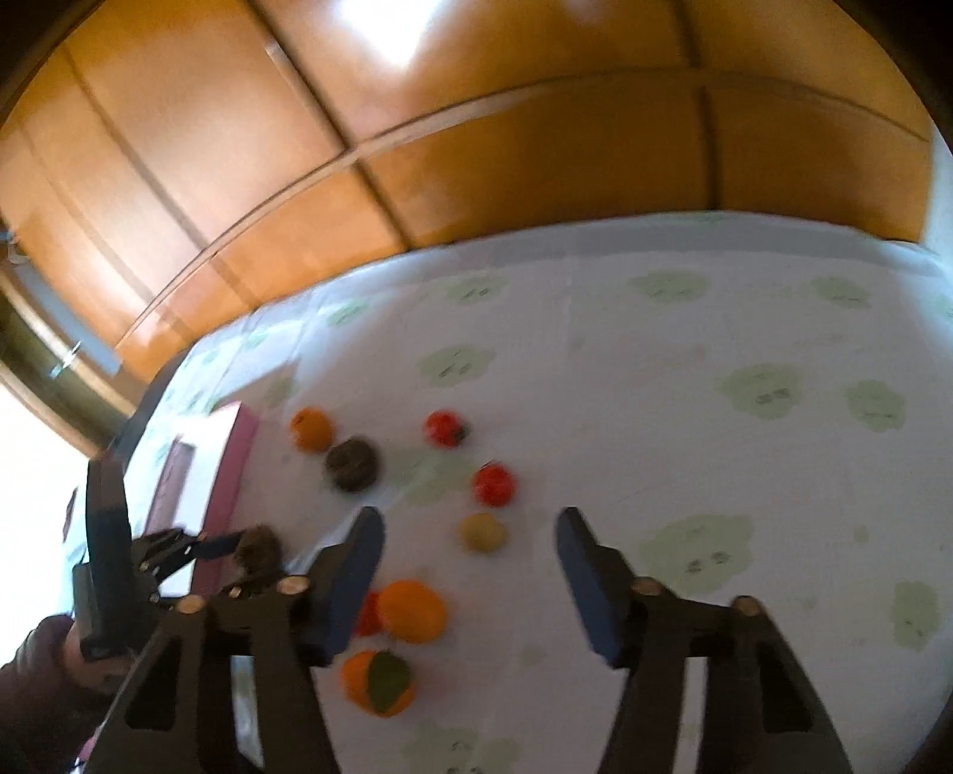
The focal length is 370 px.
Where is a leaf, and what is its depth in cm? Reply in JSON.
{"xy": [388, 673], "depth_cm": 14.8}
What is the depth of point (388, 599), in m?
0.177
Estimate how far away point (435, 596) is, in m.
0.180
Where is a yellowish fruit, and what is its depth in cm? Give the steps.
Location: (484, 533)
Edge pixels: (463, 542), (502, 523)
Span in the image = sqrt((502 - 463)**2 + (542 - 523)**2) = 43 px
Physical span ~ 2.4 cm
Distance = focal length * physical span / span in the image = 370 * 2.4 / 43 = 20.7 cm
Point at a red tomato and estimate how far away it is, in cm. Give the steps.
Location: (494, 484)
Edge pixels: (477, 502), (509, 471)
Span in the image = sqrt((509 - 477)**2 + (502 - 471)**2) = 45 px
Physical span ~ 2.5 cm
Distance = focal length * physical span / span in the image = 370 * 2.5 / 45 = 20.6 cm
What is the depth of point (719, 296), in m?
0.231
